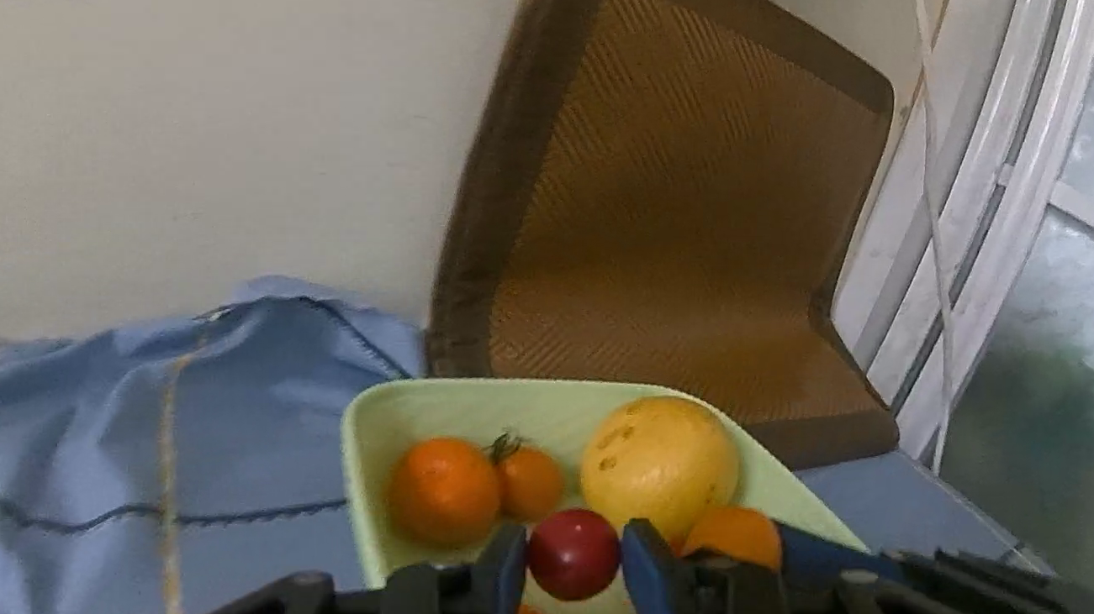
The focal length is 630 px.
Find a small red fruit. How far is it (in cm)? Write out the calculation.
Position in the image: (573, 553)
Edge pixels: (559, 512), (588, 598)
Size in pixels = sqrt((588 - 559)**2 + (598 - 512)**2) = 91 px
Physical size ~ 2.2 cm
Depth = focal length * physical size / size in pixels = 630 * 2.2 / 91 = 15.2 cm
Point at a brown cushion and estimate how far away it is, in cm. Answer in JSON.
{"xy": [678, 165], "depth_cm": 35.5}
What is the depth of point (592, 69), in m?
0.292
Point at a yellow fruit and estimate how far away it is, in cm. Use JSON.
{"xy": [660, 467], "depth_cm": 23.2}
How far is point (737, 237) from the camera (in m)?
0.420
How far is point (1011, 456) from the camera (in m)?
0.465
